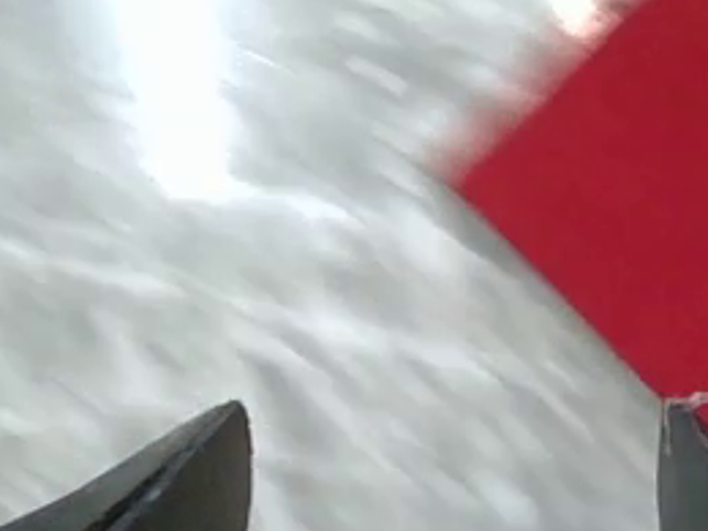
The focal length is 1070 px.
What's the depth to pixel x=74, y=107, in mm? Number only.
282
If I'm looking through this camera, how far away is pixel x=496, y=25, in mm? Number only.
264
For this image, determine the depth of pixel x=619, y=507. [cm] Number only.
26.0
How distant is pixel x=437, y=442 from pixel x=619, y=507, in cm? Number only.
4.9
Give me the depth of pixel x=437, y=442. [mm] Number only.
268
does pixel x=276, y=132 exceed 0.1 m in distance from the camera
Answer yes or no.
Yes
